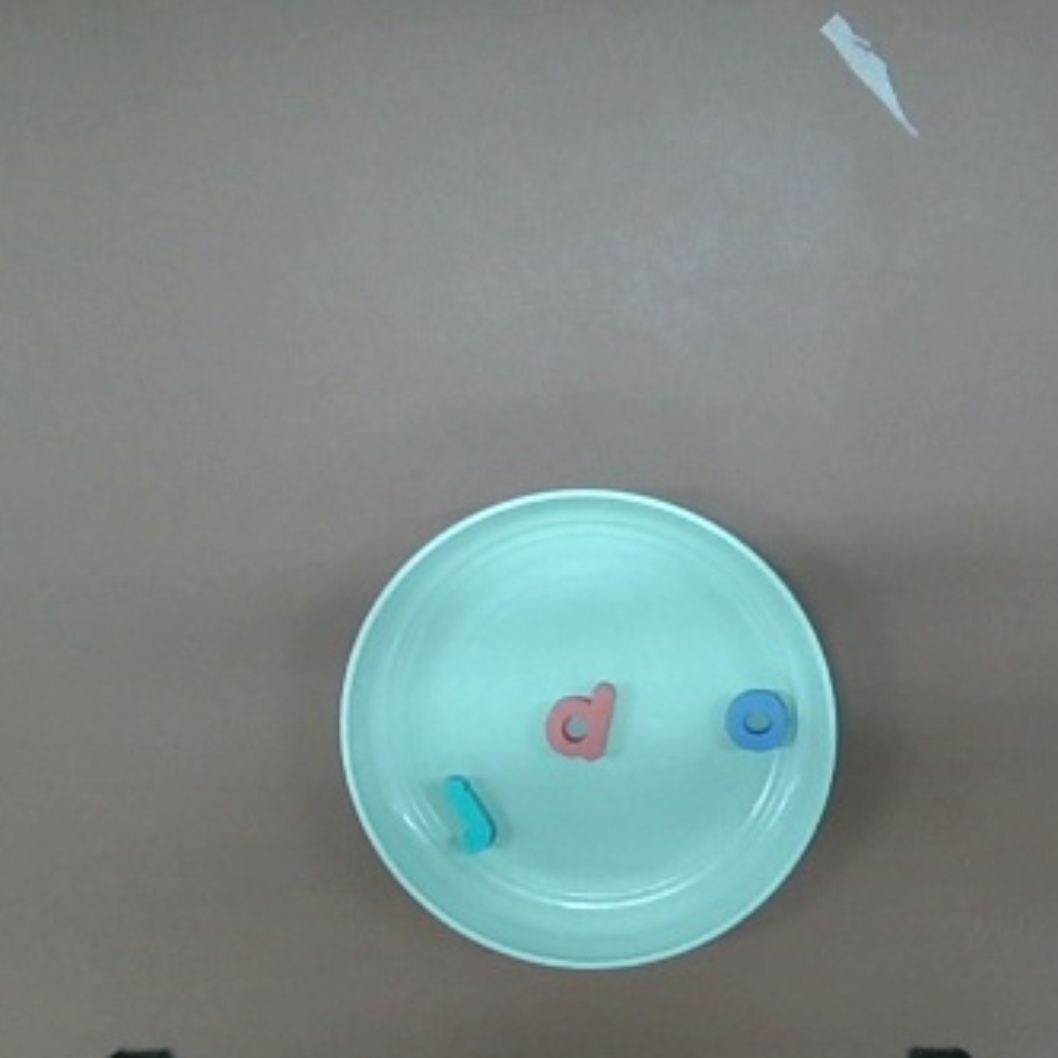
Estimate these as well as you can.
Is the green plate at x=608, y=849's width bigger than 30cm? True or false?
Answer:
false
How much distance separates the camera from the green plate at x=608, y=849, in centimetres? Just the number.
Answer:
51.5
